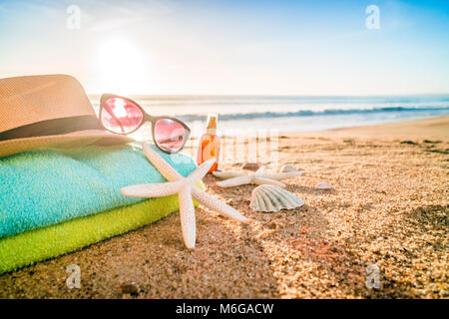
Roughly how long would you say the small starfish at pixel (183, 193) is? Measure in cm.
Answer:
16.7cm.
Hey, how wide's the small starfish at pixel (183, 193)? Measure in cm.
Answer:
11.4cm.
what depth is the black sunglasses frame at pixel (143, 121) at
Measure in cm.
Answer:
48.7cm.
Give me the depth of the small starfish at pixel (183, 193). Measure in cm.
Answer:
43.4cm.
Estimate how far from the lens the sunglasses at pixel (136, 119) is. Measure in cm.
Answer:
49.0cm.
